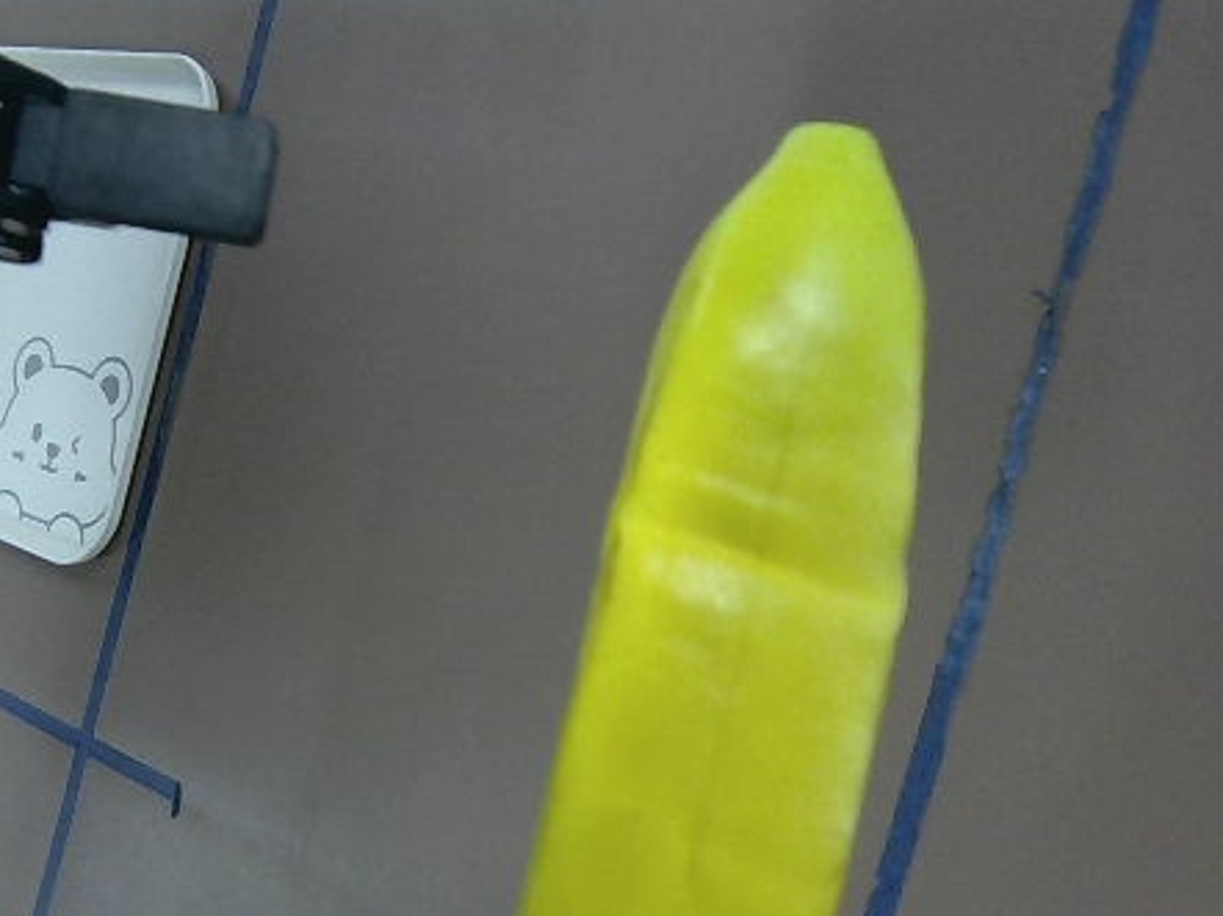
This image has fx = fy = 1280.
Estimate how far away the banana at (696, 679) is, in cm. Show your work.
True size ≈ 3.5 cm
Edge pixels: (581, 653), (877, 722)
Size in pixels = √((877 − 581)² + (722 − 653)²) = 304 px
Depth = focal length × true size / size in pixels = 1280 × 3.5 / 304 = 14.7 cm
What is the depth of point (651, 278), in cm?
49.6
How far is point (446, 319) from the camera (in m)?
0.550
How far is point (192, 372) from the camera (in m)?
0.636
